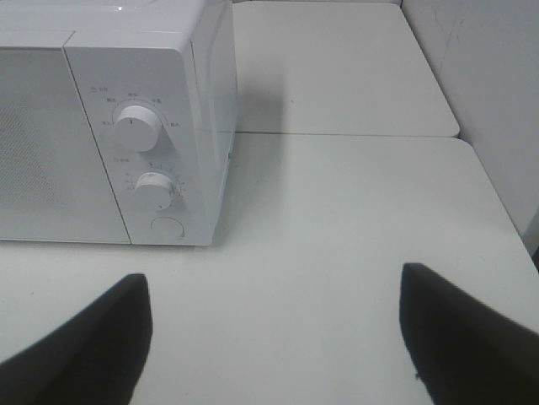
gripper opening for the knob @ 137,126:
1.4 inches
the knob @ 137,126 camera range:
13.5 inches
